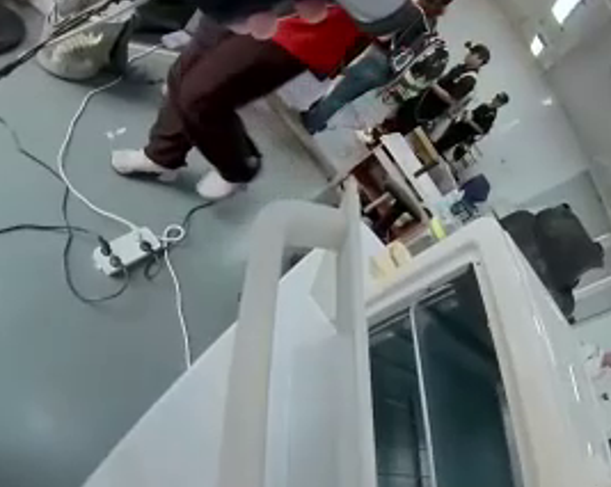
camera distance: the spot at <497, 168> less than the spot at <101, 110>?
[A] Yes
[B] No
B
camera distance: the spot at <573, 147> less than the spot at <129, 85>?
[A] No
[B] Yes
A
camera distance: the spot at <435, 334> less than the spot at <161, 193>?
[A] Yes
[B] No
A
